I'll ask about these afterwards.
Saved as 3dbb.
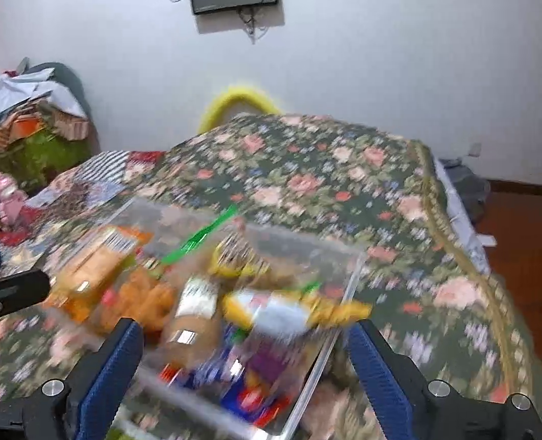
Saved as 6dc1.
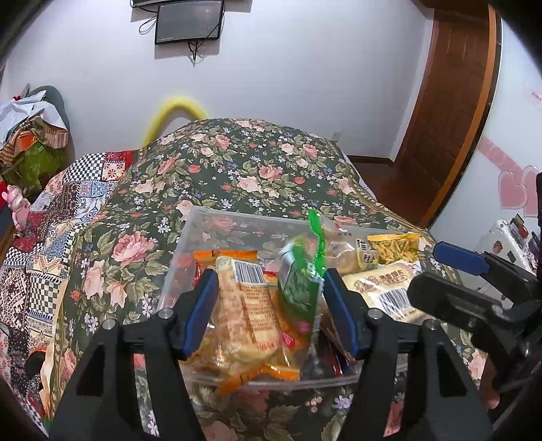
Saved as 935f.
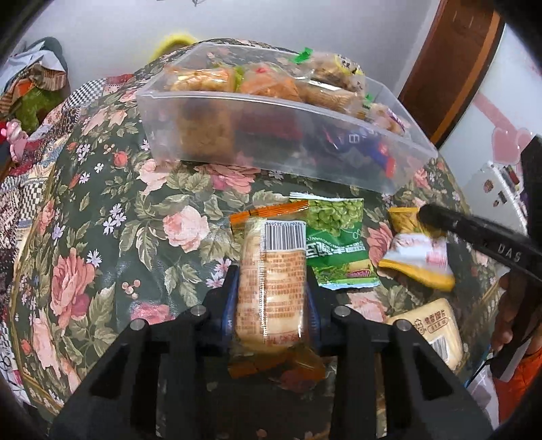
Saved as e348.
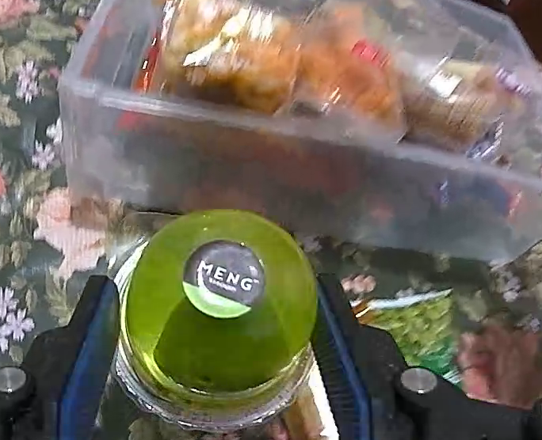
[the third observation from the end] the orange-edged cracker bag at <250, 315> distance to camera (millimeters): 117
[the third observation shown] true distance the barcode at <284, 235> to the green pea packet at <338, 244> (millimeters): 40
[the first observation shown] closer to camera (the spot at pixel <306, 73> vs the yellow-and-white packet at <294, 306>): yellow-and-white packet at <294, 306>
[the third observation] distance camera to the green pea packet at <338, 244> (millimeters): 130
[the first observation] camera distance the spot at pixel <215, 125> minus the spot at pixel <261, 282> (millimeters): 1347
